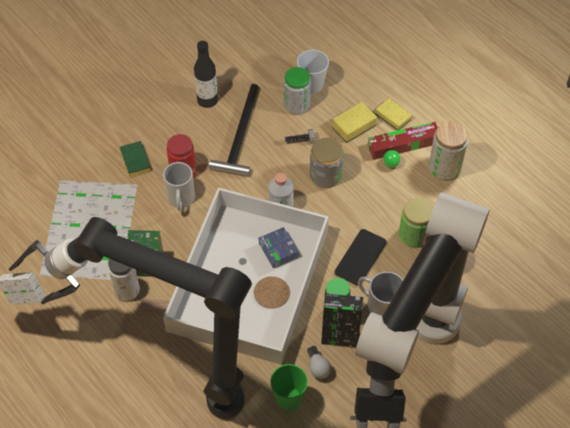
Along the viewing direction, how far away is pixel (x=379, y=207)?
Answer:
2.89m, roughly.
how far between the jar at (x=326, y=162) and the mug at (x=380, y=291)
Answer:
Around 0.37m, point to point.
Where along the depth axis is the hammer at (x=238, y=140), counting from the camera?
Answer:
Looks like 2.99m.
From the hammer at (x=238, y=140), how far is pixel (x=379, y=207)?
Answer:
0.43m or so.
